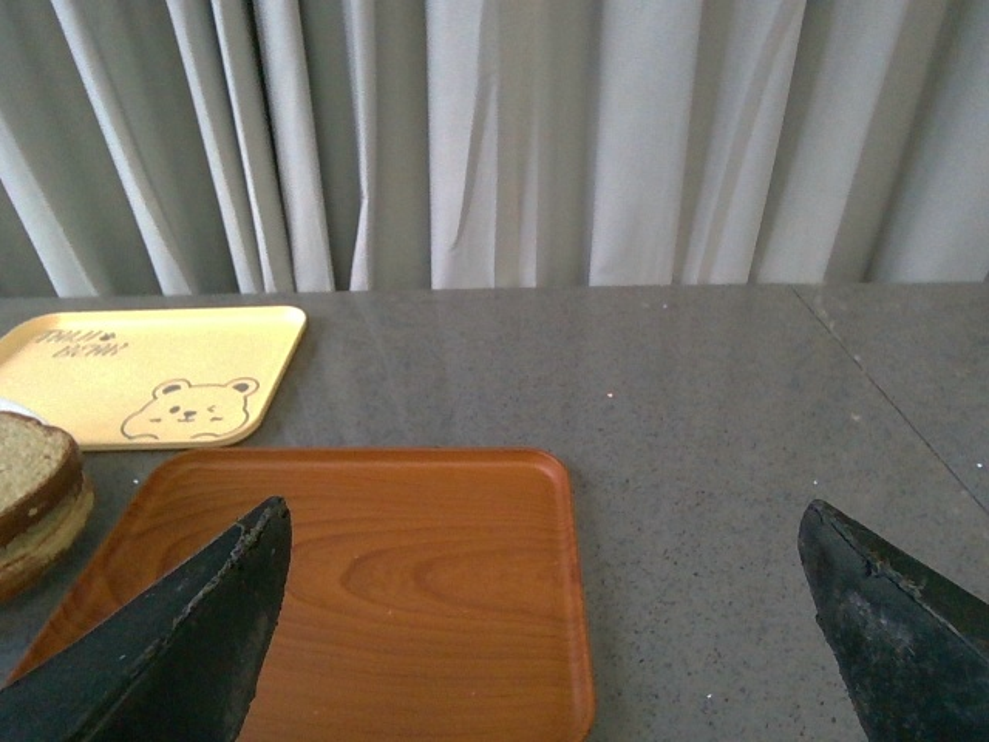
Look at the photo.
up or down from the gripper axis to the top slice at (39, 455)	Down
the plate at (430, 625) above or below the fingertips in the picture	Below
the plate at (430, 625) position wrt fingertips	4.5 centimeters to the left, 22.7 centimeters down, 15.7 centimeters forward
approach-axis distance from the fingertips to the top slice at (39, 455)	22.4 centimeters
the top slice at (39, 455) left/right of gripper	Left
